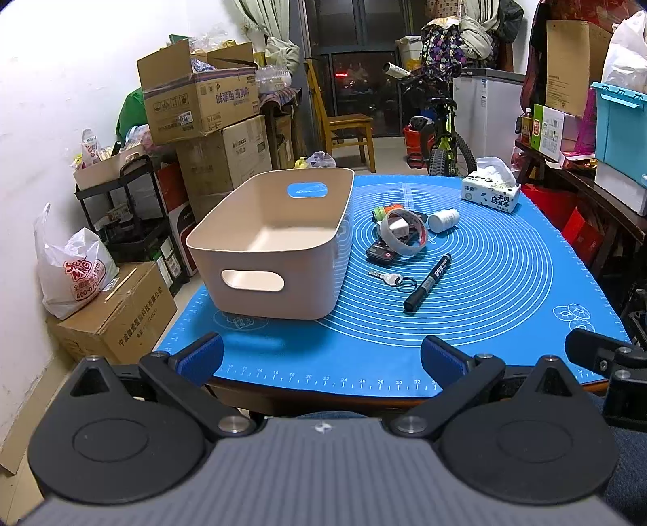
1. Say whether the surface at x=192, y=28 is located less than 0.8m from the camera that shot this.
No
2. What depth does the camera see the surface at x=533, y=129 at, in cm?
Approx. 102.5cm
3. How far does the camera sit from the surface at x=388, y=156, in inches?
Approx. 104.3in
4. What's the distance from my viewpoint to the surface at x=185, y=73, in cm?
Approx. 78.5cm
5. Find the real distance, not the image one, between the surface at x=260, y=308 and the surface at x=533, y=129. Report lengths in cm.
Approx. 138.6cm
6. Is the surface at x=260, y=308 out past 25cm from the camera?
Yes
